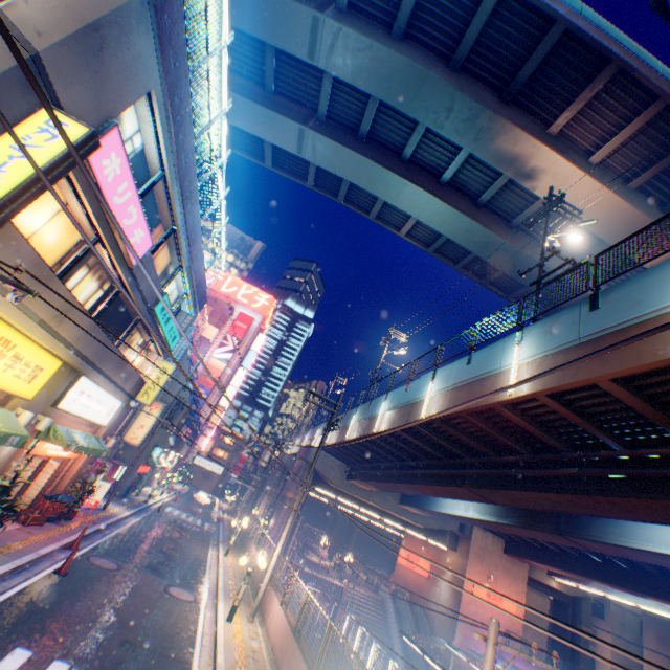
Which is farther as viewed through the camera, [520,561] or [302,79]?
[520,561]

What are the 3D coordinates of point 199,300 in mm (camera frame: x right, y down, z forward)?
(-7974, -2001, 19703)

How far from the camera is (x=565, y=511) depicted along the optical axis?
492 inches

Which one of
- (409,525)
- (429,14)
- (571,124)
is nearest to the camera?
(429,14)

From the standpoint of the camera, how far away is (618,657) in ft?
124

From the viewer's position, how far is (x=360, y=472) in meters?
26.8

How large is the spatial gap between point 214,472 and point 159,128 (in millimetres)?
71943

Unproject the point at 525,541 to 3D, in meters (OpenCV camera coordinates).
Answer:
(16.94, 18.43, 29.86)

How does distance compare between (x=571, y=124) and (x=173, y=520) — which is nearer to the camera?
(x=571, y=124)

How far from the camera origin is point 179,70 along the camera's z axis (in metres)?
8.70

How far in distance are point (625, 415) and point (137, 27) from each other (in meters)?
14.6

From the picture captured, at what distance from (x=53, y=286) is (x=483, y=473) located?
16.1 metres

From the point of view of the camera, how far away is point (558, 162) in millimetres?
16750

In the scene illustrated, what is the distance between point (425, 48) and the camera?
16312mm

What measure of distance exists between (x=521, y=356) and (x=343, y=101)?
17894 millimetres

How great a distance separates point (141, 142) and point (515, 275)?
2295cm

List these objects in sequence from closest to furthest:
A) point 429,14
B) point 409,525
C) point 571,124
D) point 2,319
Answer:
point 2,319
point 429,14
point 571,124
point 409,525

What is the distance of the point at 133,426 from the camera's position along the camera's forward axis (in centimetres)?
2431

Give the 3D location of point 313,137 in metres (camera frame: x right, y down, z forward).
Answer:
(-1.32, -12.13, 20.59)

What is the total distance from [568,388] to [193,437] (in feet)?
148

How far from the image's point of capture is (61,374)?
1094cm

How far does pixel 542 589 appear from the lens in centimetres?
3312

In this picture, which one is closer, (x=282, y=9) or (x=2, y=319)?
(x=2, y=319)
